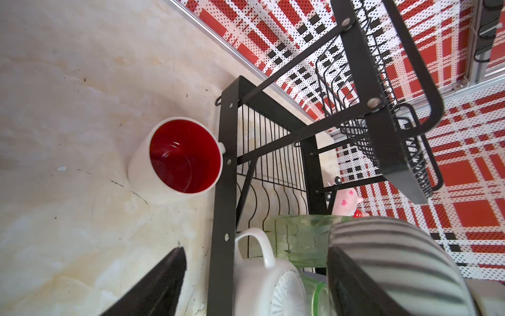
If the photo is revealed on screen with a downward wipe, which of the ribbed white mug @ (x=396, y=262) or the red-inside mug @ (x=183, y=158) shows up first?
=> the red-inside mug
Wedging a spacer between the ribbed white mug @ (x=396, y=262) and the red-inside mug @ (x=183, y=158), should it be placed just left or right of the ribbed white mug @ (x=396, y=262) in the image?
=> left
Which direction, left or right as seen in the image, should the ribbed white mug @ (x=396, y=262) be nudged to get it farther from the red-inside mug @ (x=183, y=158)?
=> right
Flicking between left and right images of a stereo camera here, which would appear to jump more: the red-inside mug @ (x=183, y=158) or the ribbed white mug @ (x=396, y=262)?
=> the ribbed white mug
